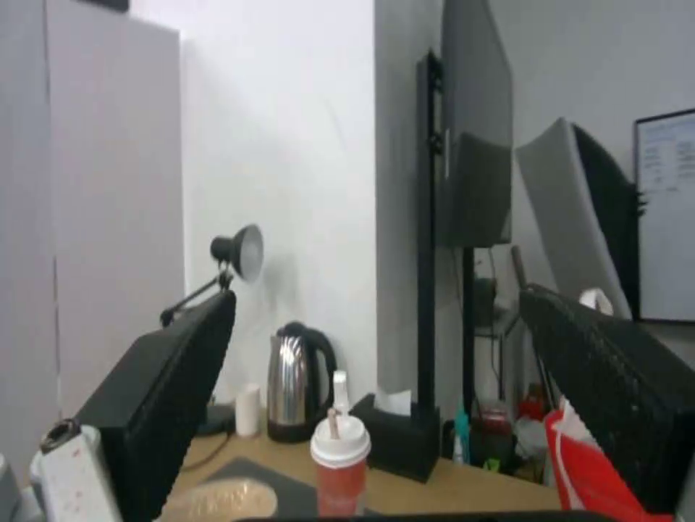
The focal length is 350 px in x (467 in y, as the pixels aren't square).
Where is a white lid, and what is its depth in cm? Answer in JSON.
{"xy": [337, 454], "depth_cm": 48.5}
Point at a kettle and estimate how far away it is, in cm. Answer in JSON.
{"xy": [295, 407], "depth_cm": 95.4}
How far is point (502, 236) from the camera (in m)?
1.439
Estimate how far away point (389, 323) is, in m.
1.010
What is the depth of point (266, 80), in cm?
115.0
